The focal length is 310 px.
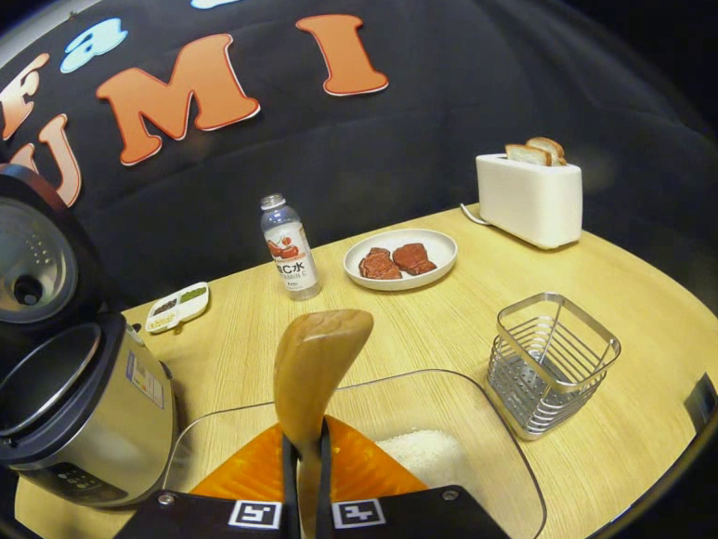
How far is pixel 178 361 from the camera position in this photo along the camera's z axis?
15.01 inches

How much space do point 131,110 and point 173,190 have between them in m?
0.26

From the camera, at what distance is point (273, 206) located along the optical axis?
41.5cm

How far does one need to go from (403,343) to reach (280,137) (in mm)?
527

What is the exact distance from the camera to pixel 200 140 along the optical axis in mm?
522

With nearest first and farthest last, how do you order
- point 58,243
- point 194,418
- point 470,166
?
point 58,243, point 194,418, point 470,166

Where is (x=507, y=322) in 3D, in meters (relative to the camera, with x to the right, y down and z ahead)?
(0.186, 0.069, 0.331)

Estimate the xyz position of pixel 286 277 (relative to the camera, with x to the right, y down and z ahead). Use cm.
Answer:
(-11.4, 1.4, 46.0)

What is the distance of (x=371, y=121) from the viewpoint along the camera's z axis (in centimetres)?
60.2

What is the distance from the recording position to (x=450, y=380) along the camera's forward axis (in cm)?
27.3

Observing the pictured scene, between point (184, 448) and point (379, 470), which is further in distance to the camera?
point (184, 448)

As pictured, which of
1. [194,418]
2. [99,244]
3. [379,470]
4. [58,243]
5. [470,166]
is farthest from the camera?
[470,166]

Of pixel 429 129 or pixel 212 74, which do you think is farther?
pixel 429 129

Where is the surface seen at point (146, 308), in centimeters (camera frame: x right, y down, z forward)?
(-51.6, 10.4, 58.9)

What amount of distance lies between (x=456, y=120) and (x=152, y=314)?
883 millimetres

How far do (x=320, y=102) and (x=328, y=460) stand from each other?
26.93 inches

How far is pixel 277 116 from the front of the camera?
0.55m

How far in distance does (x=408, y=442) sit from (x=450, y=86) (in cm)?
81.3

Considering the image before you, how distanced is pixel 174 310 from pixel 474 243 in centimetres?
60.7

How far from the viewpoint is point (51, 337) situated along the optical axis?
0.20 m

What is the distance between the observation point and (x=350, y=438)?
4.35 inches

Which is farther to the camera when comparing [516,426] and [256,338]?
[256,338]

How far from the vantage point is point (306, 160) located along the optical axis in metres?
0.61
